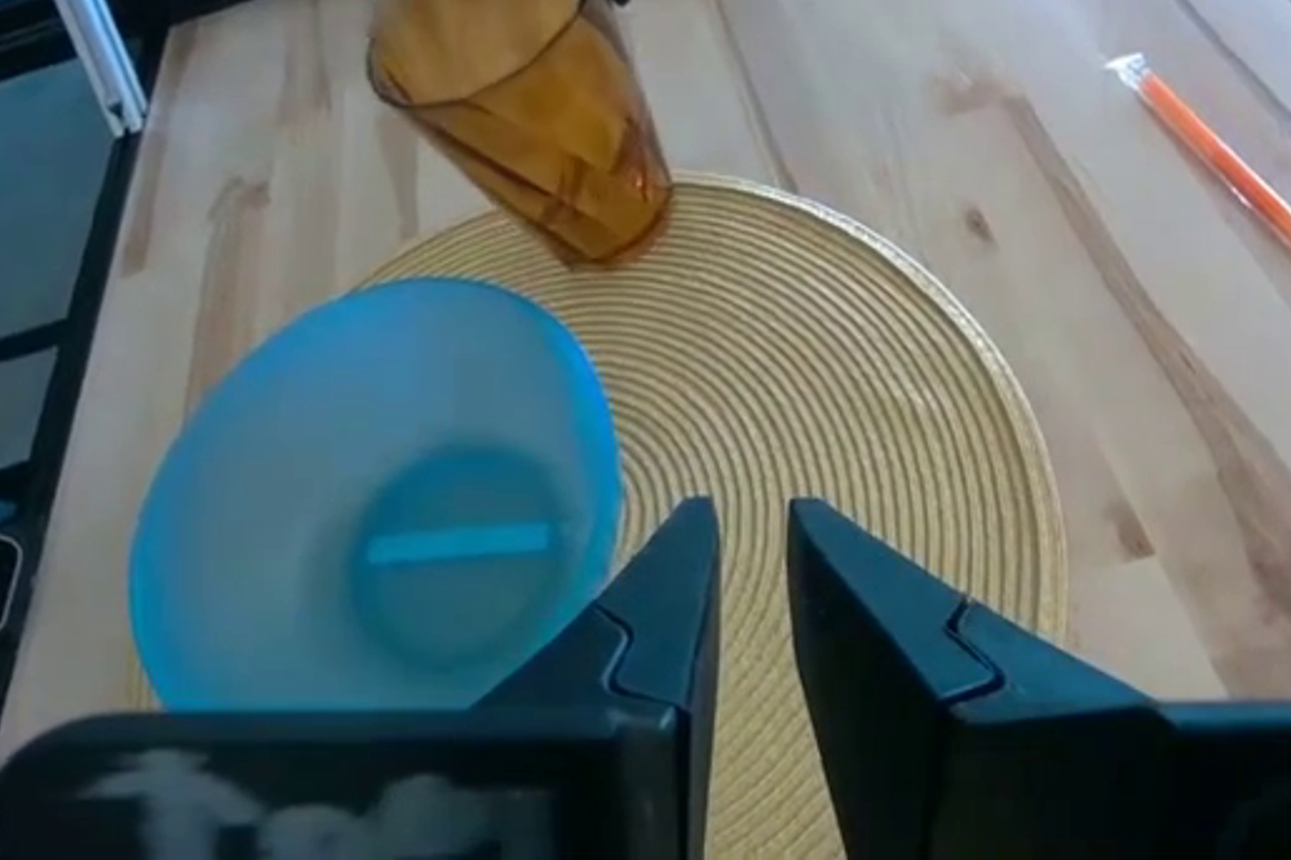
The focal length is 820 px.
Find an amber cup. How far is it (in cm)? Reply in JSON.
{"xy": [470, 33], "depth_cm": 31.7}
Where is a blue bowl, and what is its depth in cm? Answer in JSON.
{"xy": [374, 542], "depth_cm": 33.0}
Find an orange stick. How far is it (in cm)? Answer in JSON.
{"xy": [1191, 131], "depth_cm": 35.4}
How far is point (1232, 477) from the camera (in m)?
0.280
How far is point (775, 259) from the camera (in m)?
0.363
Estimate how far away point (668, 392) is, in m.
0.341
